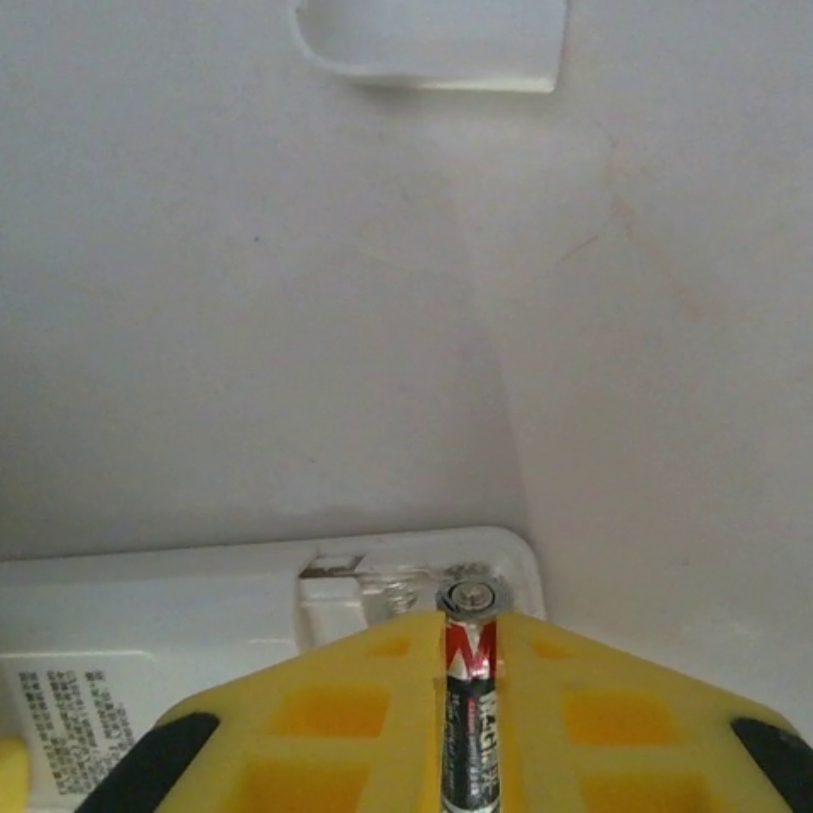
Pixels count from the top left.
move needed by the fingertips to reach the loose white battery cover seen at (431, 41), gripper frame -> left: 1 cm, up: 8 cm and forward: 4 cm
